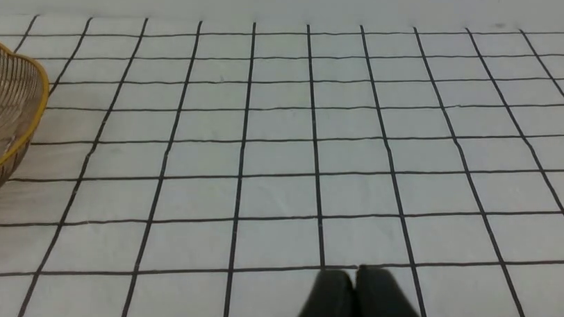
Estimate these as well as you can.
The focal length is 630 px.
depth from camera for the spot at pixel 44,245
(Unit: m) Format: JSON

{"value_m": 0.352}

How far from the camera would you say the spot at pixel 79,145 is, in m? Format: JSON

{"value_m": 0.424}

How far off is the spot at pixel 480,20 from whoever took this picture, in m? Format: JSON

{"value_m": 0.551}

